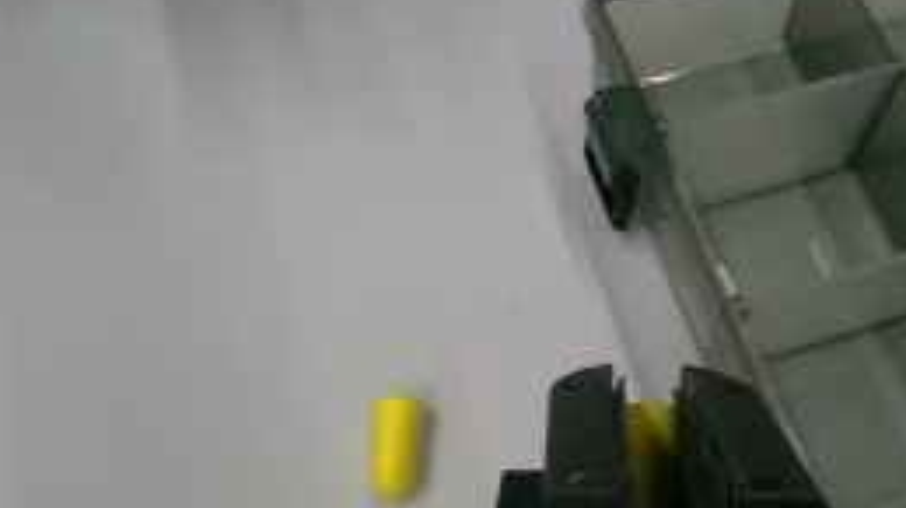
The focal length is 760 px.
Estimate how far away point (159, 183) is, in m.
0.223
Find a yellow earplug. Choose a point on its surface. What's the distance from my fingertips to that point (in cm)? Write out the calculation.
Where the fingertips would meet: pixel (629, 415), depth ≈ 11.2 cm
Yellow earplug: pixel (397, 411), depth ≈ 18.5 cm
Forward = object depth - fingertip depth = 18.5 - 11.2 = 7.3 cm
Right of the fingertips ≈ -5.1 cm
Down from the fingertips ≈ 0.3 cm
Total distance = √(forward² + right² + down²) = √(7.3² + (-5.1)² + 0.3²) = 8.9 cm
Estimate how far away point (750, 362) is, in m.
0.158
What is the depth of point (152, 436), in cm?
19.7
